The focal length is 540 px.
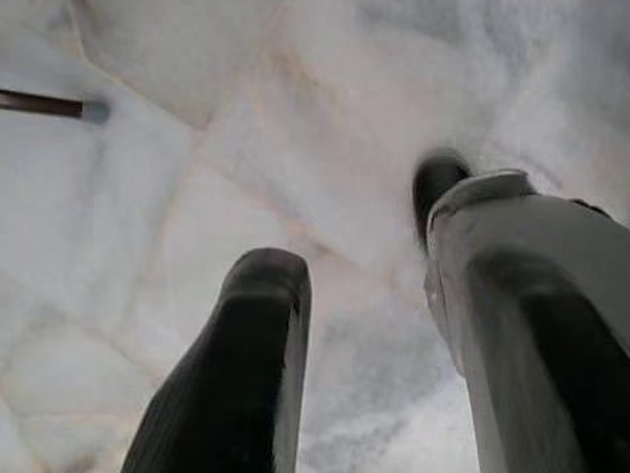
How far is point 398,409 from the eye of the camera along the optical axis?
2.127 ft

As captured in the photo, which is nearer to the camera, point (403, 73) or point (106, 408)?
point (403, 73)

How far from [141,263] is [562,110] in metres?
0.525

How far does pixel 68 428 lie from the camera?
2.415 ft

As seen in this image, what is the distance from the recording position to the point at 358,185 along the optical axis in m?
0.616

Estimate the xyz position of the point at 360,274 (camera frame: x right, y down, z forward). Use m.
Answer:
(0.055, 0.044, 0.630)

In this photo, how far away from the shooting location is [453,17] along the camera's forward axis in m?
0.571

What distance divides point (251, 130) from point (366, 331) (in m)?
0.271

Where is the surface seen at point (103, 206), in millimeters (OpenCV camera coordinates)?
(-258, -37, 677)

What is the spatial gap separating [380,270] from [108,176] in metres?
0.348

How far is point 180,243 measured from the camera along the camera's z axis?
2.185ft

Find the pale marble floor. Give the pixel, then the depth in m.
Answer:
(192, 188), 0.652 m

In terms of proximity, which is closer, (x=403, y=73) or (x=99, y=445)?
(x=403, y=73)

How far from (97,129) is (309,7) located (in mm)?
290

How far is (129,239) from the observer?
0.677m

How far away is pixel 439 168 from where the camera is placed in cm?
58.7

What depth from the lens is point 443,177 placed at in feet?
1.894
